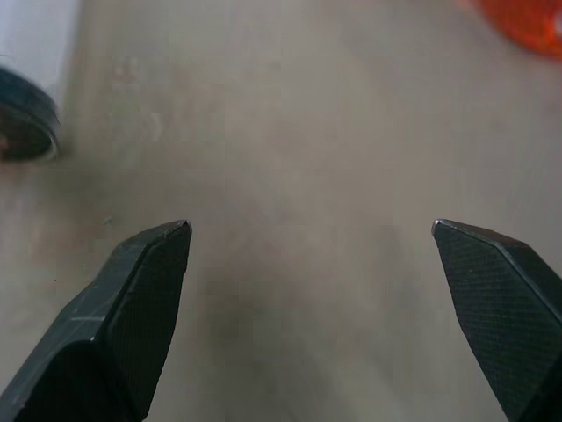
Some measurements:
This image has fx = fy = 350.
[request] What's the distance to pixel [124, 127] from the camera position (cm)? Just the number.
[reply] 12.7
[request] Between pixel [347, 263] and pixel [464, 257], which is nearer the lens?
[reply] pixel [464, 257]
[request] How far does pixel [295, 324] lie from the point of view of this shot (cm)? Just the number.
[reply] 11.6
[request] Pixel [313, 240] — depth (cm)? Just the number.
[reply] 13.2
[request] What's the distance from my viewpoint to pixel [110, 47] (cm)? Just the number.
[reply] 13.4
